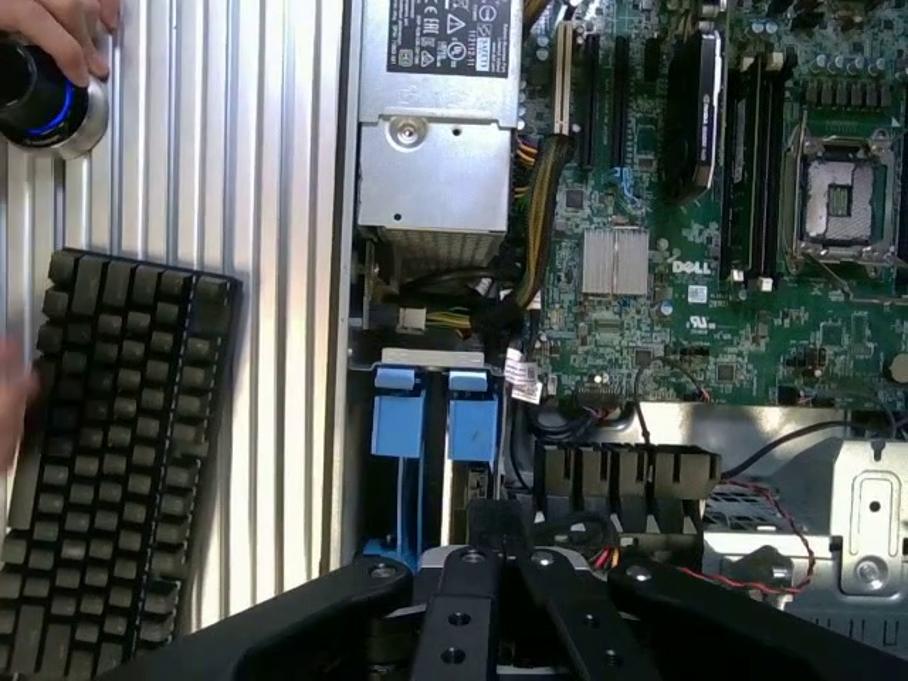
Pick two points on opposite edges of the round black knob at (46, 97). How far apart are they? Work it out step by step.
Physical span ≈ 5.9 cm
Edges: (26, 149), (58, 68)
Apparent span = √((58 - 26)² + (149 - 68)²) = 87 px
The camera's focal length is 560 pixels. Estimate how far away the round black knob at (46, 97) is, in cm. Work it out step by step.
Distance = focal length · physical span / apparent span = 560 · 5.9 / 87 = 38.0 cm
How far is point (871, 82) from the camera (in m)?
0.382
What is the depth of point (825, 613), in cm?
30.7
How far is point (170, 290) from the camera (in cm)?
36.6
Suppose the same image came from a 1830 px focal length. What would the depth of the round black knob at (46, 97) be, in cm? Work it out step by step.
Distance = focal length · physical span / apparent span = 1830 · 5.9 / 87 = 124.1 cm
